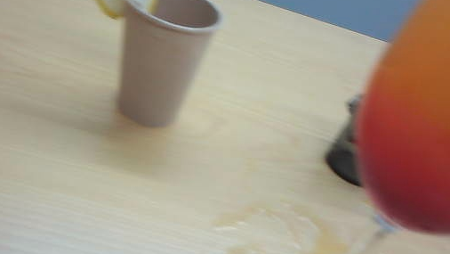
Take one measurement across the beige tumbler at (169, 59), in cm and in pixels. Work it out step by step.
Physical size ≈ 5.7 cm
Edge pixels: (123, 37), (195, 72)
Apparent size = √((195 - 123)² + (72 - 37)²) = 80 px
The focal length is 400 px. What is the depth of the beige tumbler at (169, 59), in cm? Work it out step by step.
Distance from the camera = focal length · physical size / apparent size = 400 · 5.7 / 80 = 28.5 cm
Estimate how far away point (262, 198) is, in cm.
30.4
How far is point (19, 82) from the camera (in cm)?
32.5
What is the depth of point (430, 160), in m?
0.131
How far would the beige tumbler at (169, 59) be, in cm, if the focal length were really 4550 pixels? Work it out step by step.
Distance from the camera = focal length · physical size / apparent size = 4550 · 5.7 / 80 = 324.2 cm
